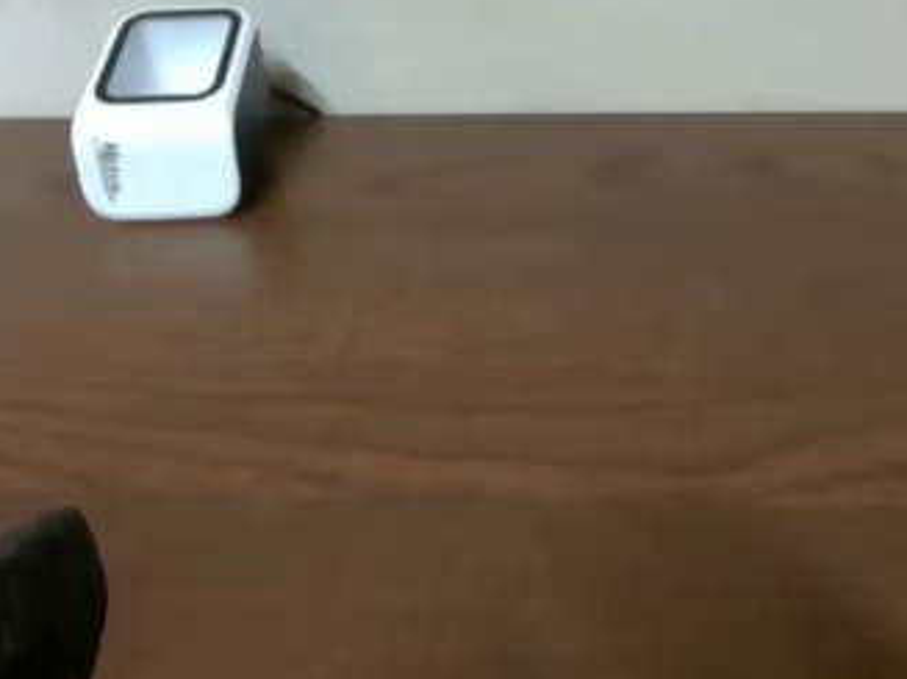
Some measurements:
The width across the scanner at x=173, y=115 works out to 3.5 in.
From the viewpoint of this photo, the scanner at x=173, y=115 is 18.7 in away.
